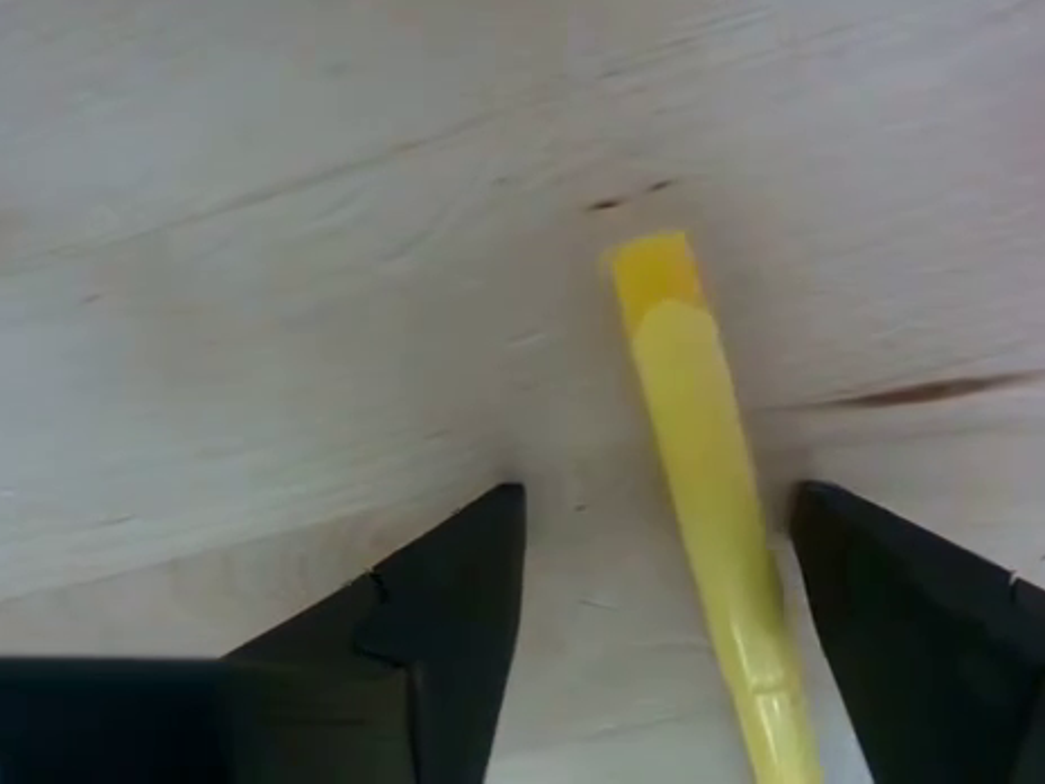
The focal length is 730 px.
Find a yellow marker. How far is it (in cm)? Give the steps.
Position in the image: (681, 359)
Opposite edges: (680, 524), (759, 503)
Span in pixels = sqrt((759 - 680)^2 + (524 - 503)^2) = 82 px
Real span ≈ 1.1 cm
Depth = focal length * real span / span in pixels = 730 * 1.1 / 82 = 9.8 cm
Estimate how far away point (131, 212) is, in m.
0.100
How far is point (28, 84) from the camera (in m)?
0.097
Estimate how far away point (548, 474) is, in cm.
10.7
